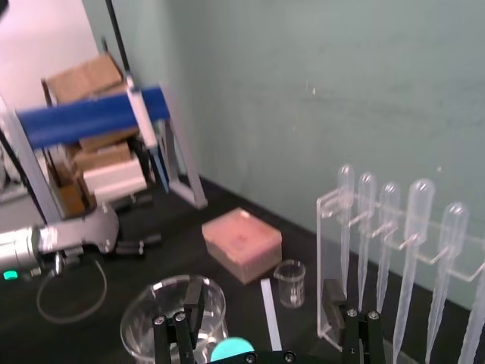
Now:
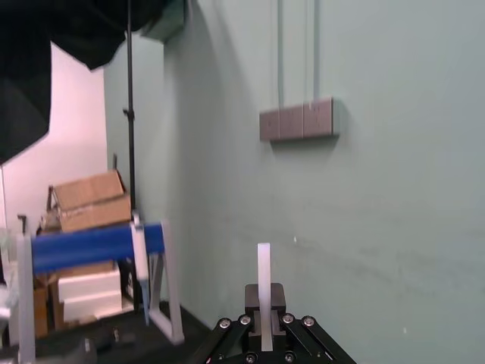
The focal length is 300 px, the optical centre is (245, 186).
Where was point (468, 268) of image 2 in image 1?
out of view
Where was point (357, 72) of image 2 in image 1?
out of view
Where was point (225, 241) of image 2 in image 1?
[236, 109]
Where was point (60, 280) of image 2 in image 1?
[84, 173]
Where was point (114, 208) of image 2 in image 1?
hidden
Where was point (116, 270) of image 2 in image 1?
[134, 159]
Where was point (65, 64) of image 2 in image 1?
out of view
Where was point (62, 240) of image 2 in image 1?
[53, 113]
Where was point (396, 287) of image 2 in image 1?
[432, 123]
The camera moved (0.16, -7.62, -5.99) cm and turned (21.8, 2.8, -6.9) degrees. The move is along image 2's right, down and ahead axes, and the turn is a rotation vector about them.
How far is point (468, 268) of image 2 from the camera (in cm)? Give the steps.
Match in image 1: out of view, so can't triangulate
Estimated depth: about 53.7 cm
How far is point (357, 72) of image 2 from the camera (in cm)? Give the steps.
Match in image 1: out of view, so can't triangulate
Estimated depth: about 68.8 cm
